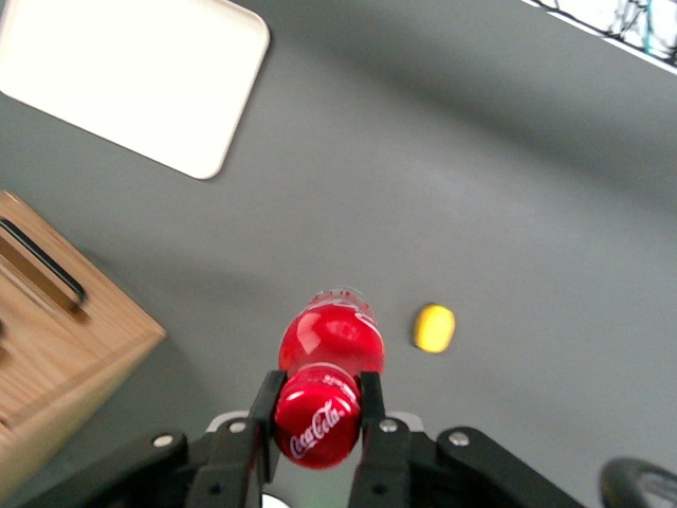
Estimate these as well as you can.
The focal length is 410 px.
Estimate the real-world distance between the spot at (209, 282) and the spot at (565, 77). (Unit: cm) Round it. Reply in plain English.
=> The direct distance between the spot at (209, 282) and the spot at (565, 77) works out to 65 centimeters.
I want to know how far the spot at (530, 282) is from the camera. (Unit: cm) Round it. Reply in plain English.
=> From where the picture was taken, the spot at (530, 282) is about 68 centimeters away.
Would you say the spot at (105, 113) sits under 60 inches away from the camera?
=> yep
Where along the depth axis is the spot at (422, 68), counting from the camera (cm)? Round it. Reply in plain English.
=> The z-distance from the camera to the spot at (422, 68) is 63 centimeters.
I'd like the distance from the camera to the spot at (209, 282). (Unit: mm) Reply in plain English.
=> Seen from the camera, the spot at (209, 282) lies at a depth of 677 millimeters.
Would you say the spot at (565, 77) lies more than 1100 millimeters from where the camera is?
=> nope
